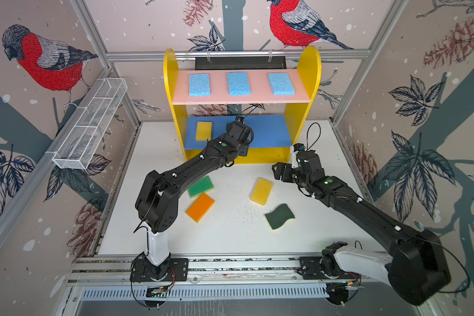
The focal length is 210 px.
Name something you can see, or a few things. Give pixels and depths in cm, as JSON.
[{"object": "yellow sponge on scourers", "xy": [261, 190], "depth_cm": 96.2}, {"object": "orange topped sponge", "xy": [200, 208], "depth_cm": 88.9}, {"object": "green topped sponge", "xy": [204, 185], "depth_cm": 95.2}, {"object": "aluminium front rail", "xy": [85, 270], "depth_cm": 76.0}, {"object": "black bar behind shelf", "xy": [205, 63], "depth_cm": 93.2}, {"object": "dark green wavy scourer", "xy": [279, 215], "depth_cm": 86.5}]
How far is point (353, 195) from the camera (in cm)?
55.1
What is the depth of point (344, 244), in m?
0.662
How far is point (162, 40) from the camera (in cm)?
92.0
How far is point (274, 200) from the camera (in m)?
0.920
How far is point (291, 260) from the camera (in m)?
0.778
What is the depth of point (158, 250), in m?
0.597
